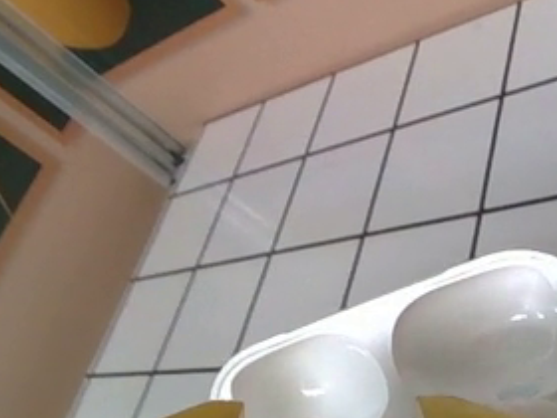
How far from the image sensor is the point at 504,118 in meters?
0.535

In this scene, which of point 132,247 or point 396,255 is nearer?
point 396,255

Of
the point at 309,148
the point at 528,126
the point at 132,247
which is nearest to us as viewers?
the point at 528,126

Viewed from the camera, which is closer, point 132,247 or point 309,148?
point 309,148

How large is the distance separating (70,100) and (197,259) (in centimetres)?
26.3

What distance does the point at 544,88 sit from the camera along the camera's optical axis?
52.3 centimetres

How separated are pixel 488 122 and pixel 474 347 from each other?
18.12 inches

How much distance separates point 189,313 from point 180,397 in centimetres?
8.0

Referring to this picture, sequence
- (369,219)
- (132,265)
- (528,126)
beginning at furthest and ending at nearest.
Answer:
1. (132,265)
2. (369,219)
3. (528,126)

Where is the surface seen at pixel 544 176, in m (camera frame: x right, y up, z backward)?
(0.165, 0.020, -0.480)

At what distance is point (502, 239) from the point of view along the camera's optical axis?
0.475 meters

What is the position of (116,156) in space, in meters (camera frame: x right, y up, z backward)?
(-0.184, 0.061, -0.905)

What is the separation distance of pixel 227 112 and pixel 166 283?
21.5 cm

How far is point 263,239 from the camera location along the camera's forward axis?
0.664 metres

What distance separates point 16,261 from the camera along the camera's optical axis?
2.634 ft

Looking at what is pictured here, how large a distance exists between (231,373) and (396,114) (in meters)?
0.528

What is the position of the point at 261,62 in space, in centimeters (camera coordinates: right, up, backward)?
(-1.6, 14.4, -76.9)

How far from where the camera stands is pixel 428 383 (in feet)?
0.362

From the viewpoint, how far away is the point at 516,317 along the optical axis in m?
0.104

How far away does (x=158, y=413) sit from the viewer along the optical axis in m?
0.630

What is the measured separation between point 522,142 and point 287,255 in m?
0.209

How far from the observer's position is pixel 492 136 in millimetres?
535

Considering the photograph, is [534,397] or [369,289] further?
[369,289]
